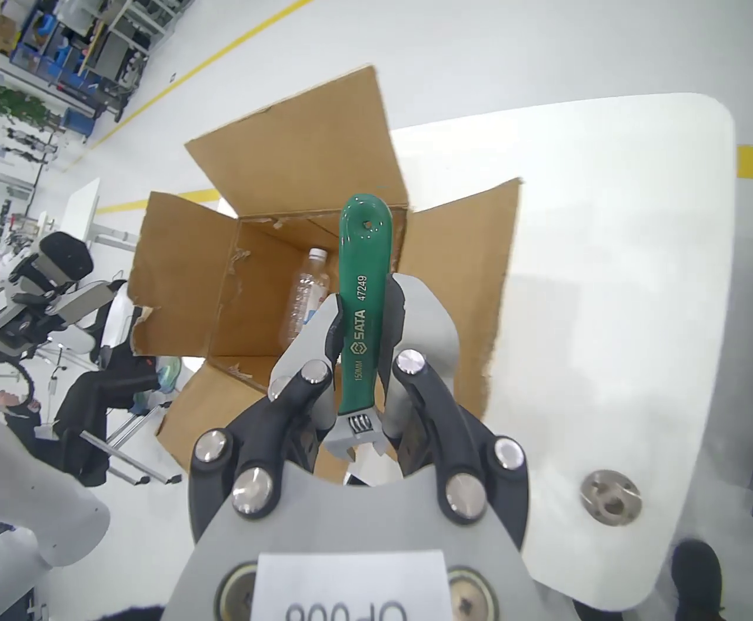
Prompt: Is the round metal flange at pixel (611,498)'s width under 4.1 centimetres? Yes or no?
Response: no

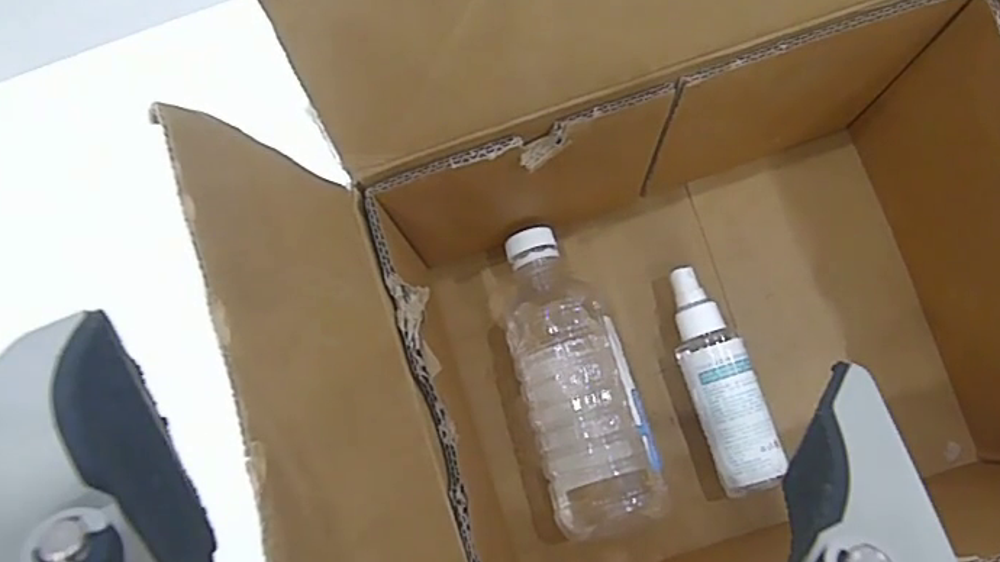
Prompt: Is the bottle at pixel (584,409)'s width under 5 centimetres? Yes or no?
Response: no

